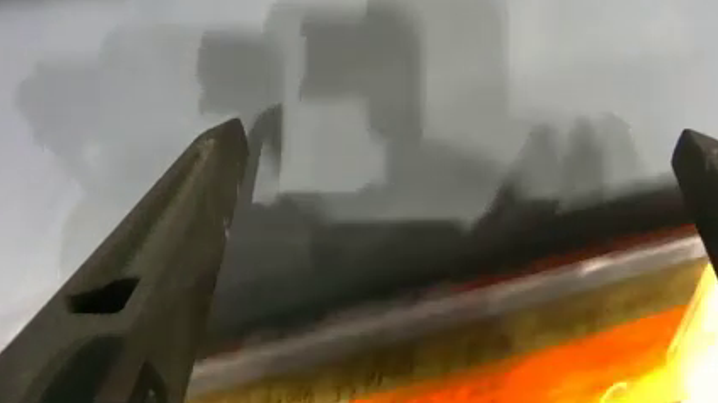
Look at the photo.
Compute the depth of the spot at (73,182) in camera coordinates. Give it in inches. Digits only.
6.3
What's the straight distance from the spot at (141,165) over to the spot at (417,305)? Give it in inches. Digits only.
3.4
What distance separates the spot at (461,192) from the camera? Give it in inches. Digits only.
6.5
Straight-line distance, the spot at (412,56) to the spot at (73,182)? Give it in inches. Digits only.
4.0
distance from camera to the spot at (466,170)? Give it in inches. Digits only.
6.5
